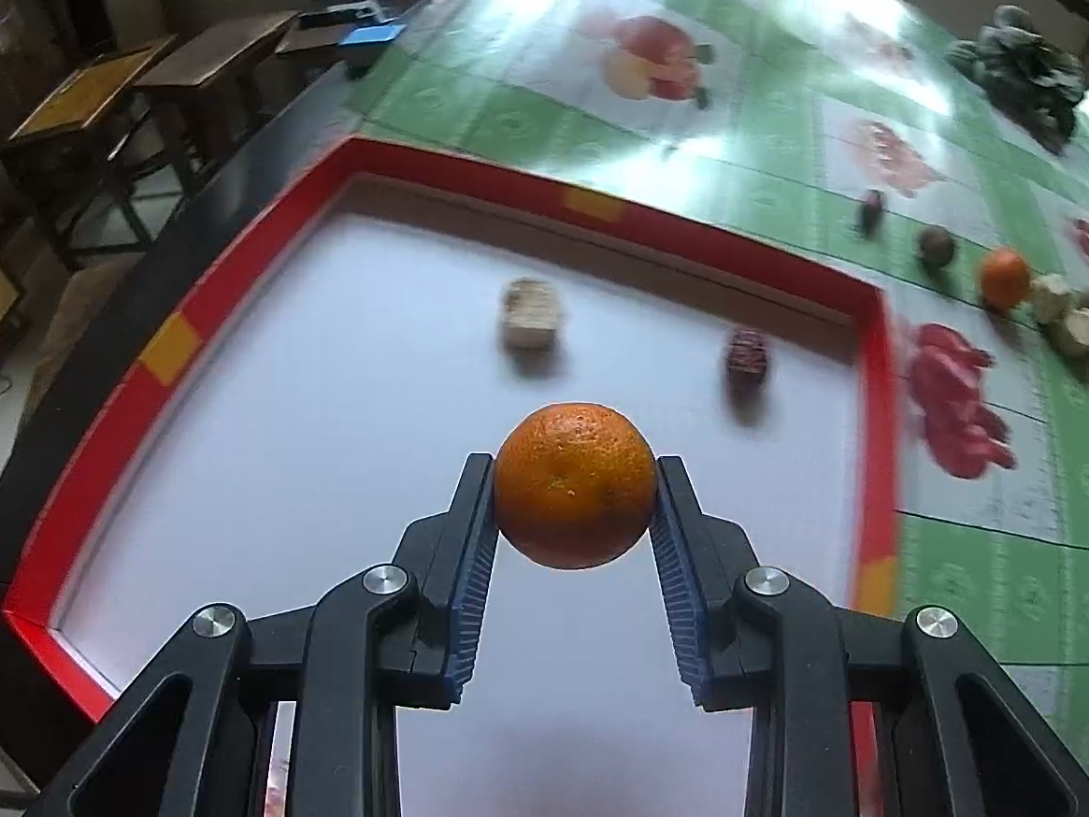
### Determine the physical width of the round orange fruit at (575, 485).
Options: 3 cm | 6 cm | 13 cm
3 cm

